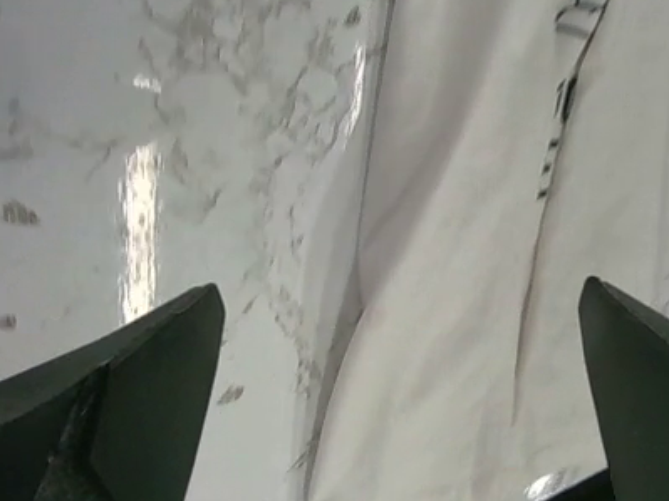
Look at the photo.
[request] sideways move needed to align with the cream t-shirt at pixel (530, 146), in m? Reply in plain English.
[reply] Measured sideways from the fingers, the position of the cream t-shirt at pixel (530, 146) is 0.063 m to the right.
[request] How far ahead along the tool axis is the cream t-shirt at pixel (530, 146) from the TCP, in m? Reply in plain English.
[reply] Looking down the gripper's axis, the fingertips are behind the cream t-shirt at pixel (530, 146) by 0.149 m.
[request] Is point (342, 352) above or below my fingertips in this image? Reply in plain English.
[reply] In the image, point (342, 352) is below the fingertips.
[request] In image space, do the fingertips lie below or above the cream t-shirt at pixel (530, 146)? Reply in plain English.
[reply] In the photo, the fingertips are below the cream t-shirt at pixel (530, 146).
